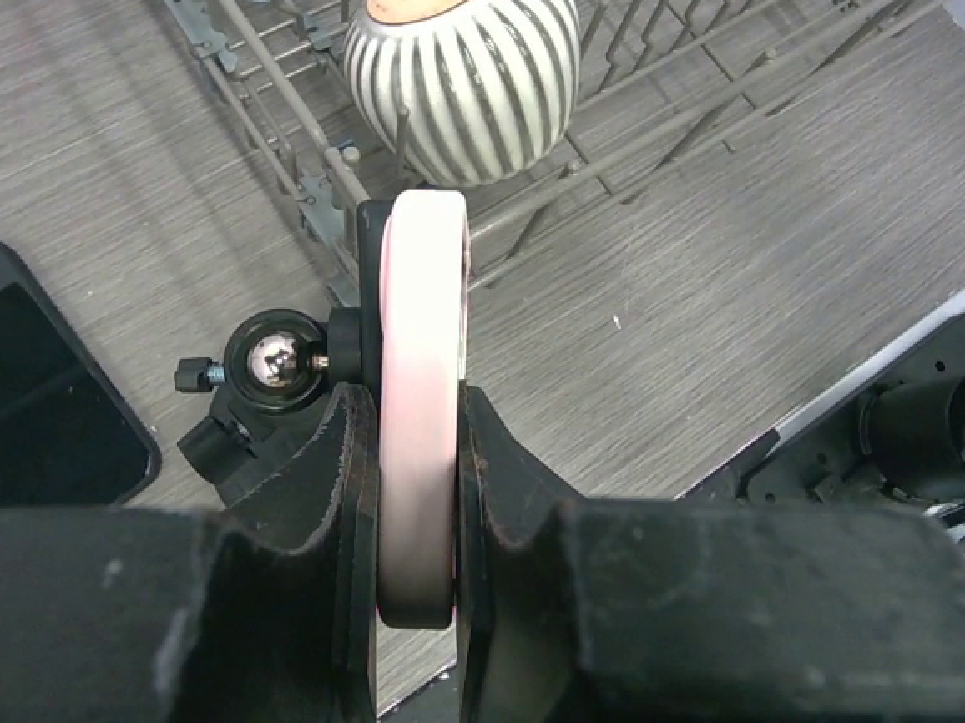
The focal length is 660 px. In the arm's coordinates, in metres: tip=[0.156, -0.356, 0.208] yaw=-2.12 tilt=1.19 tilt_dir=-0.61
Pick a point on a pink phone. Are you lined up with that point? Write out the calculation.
Pink phone: at (424, 306)
Where the gripper would land if lowered straight down: (417, 406)
Error right in the picture ≈ -0.006 m
Error up in the picture ≈ 0.007 m
Picture right, in the arm's axes = (cos(yaw), sin(yaw)) = (cos(-2.12), sin(-2.12)) = (-0.522, -0.853)
Picture up, in the arm's axes = (-sin(yaw), cos(yaw)) = (0.853, -0.522)
Move = error right × picture right + error up × picture up = -0.006 × (-0.522, -0.853) + 0.007 × (0.853, -0.522) = (0.009, 0.001) m
Target = tip + move = (0.156, -0.356) + (0.009, 0.001) = (0.165, -0.355) m
Distance to move = √(0.009² + 0.001²) = 0.009 m
Lined up (within 0.02 m)? 0.009 < 0.02, so yes
